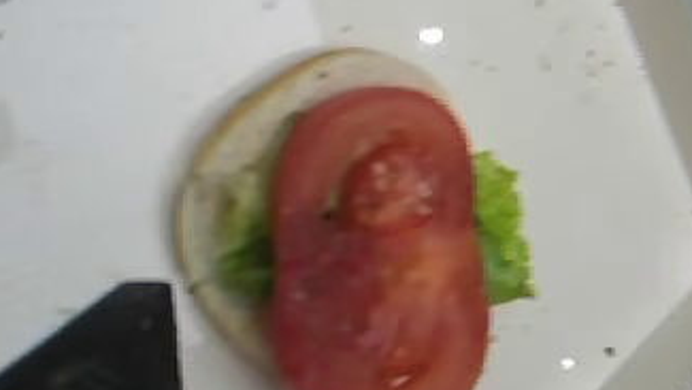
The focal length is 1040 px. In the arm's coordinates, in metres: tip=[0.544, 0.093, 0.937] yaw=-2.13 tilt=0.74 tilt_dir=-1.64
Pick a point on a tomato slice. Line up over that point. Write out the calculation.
Tomato slice: at (377, 303)
Going straight down, the gripper lands at: (49, 206)
Error right in the image ≈ 0.068 m
Error up in the image ≈ -0.027 m
Image right, in the arm's axes = (cos(yaw), sin(yaw)) = (cos(-2.13), sin(-2.13)) = (-0.531, -0.848)
Image up, in the arm's axes = (-sin(yaw), cos(yaw)) = (0.848, -0.531)
Move = error right · image right + error up · image up = 0.068 · (-0.531, -0.848) + (-0.027) · (0.848, -0.531) = (-0.059, -0.043) m
Goal = tip + move = (0.544, 0.093) + (-0.059, -0.043) = (0.485, 0.050) m
Distance to move = √((-0.059)² + (-0.043)²) = 0.073 m
Already lined up (within 0.02 m)? 0.073 ≥ 0.02, so no
